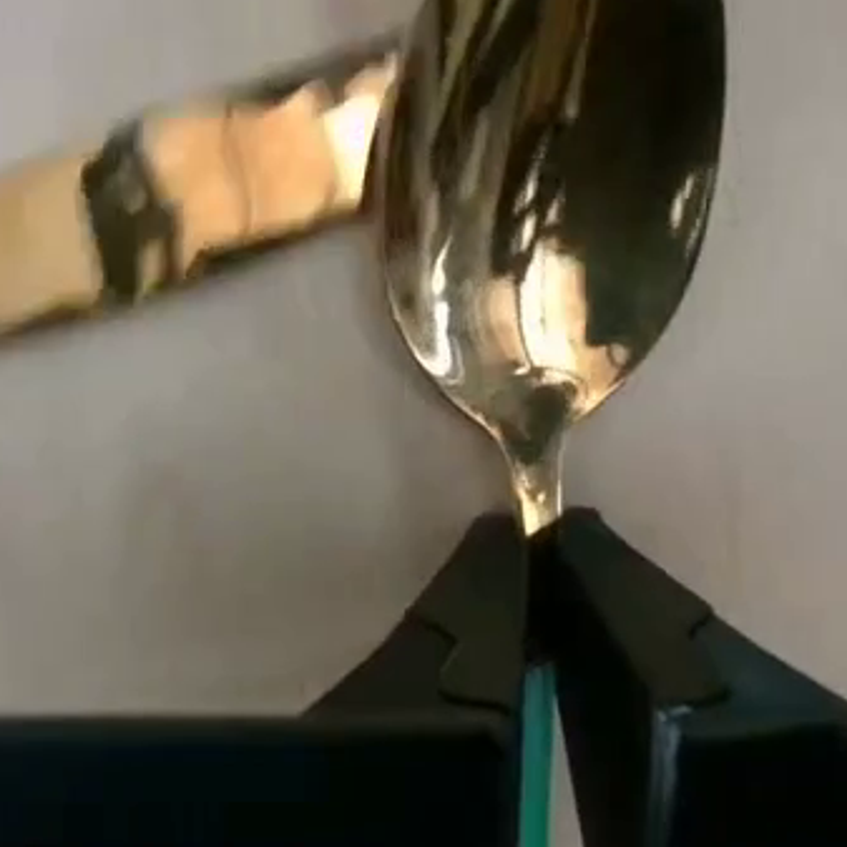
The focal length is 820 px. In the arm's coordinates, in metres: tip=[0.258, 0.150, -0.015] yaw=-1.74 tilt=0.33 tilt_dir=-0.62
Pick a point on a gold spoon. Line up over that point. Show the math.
Gold spoon: pixel (556, 184)
Spot straight below the gripper: (542, 547)
Gap right in the image: about -0.001 m
Gap up in the image: about 0.047 m
Image right, in the arm's axes = (cos(yaw), sin(yaw)) = (cos(-1.74), sin(-1.74)) = (-0.168, -0.986)
Image up, in the arm's axes = (-sin(yaw), cos(yaw)) = (0.986, -0.168)
Move = gap right * image right + gap up * image up = -0.001 * (-0.168, -0.986) + 0.047 * (0.986, -0.168) = (0.047, -0.007) m
Goal = tip + move = (0.258, 0.150) + (0.047, -0.007) = (0.305, 0.143) m
Length of the move = sqrt(0.047^2 + (-0.007)^2) = 0.048 m
Lined up to begin with (within 0.02 m)? 0.048 >= 0.02, so no
